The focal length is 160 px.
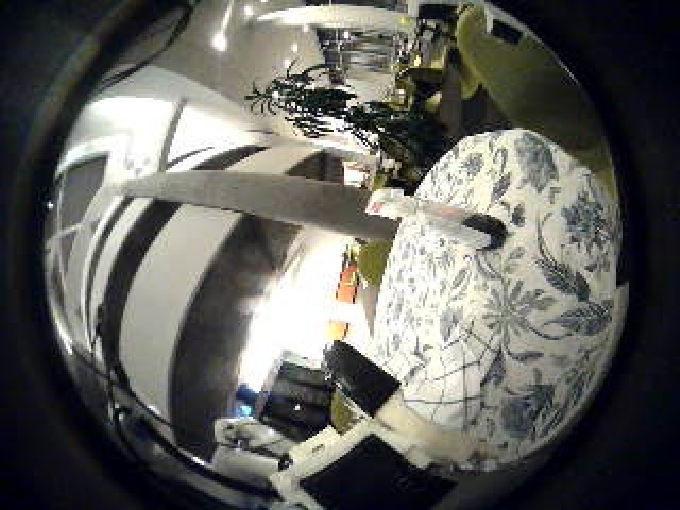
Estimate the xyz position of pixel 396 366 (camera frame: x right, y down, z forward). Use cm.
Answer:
(15.6, 31.0, 36.1)

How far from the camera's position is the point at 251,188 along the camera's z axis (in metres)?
1.821

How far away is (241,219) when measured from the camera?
1.910m

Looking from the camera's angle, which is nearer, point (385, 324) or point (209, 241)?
point (385, 324)

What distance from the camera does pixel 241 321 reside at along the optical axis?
240.8 centimetres

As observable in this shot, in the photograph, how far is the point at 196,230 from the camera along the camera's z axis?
1.730 m

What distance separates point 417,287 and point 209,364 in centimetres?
287.7

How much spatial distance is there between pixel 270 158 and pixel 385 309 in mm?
3832

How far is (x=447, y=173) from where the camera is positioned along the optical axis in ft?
1.305

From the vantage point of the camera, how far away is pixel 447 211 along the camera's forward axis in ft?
0.665

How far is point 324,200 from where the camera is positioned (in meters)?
1.784

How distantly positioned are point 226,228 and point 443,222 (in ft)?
7.373

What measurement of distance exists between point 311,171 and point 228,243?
2.863 m

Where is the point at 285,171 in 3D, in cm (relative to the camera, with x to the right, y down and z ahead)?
(-96.2, -147.6, 269.3)

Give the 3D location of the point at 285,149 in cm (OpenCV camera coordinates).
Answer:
(-139.4, -270.6, 373.2)

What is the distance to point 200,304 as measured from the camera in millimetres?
1462

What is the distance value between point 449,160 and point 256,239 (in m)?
2.551

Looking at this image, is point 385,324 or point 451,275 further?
point 385,324

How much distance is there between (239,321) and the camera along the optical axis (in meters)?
2.346

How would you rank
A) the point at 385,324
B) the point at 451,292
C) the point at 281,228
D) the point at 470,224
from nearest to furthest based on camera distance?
the point at 470,224
the point at 451,292
the point at 385,324
the point at 281,228

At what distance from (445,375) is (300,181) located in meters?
1.995

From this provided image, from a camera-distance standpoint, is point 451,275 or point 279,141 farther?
point 279,141

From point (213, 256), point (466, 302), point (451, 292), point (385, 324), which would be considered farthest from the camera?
point (213, 256)
